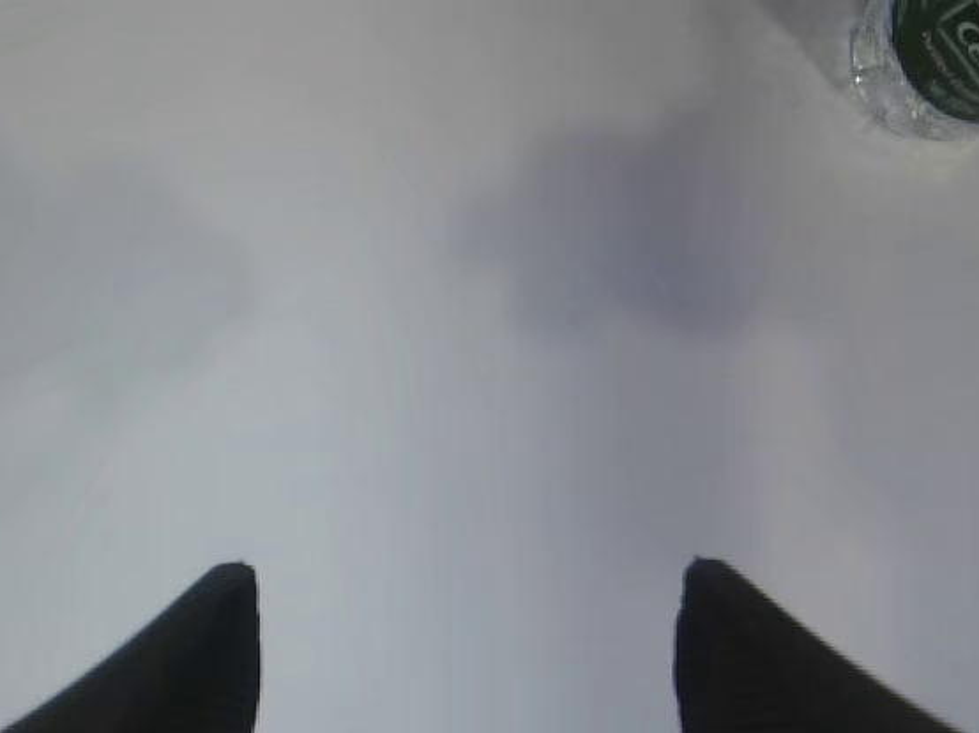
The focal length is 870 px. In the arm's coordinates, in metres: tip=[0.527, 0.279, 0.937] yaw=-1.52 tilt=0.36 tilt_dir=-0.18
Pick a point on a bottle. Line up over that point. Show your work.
Bottle: pixel (933, 60)
Spot straight below the gripper: (419, 483)
Offset right in the picture ≈ 0.144 m
Offset up in the picture ≈ 0.125 m
Picture right, in the arm's axes = (cos(yaw), sin(yaw)) = (cos(-1.52), sin(-1.52)) = (0.051, -0.999)
Picture up, in the arm's axes = (-sin(yaw), cos(yaw)) = (0.999, 0.051)
Move = offset right * picture right + offset up * picture up = 0.144 * (0.051, -0.999) + 0.125 * (0.999, 0.051) = (0.132, -0.137) m
New position = tip + move = (0.527, 0.279) + (0.132, -0.137) = (0.659, 0.142) m
Length of the move = sqrt(0.132^2 + (-0.137)^2) = 0.190 m
Lined up already (within 0.02 m)? 0.190 >= 0.02, so no
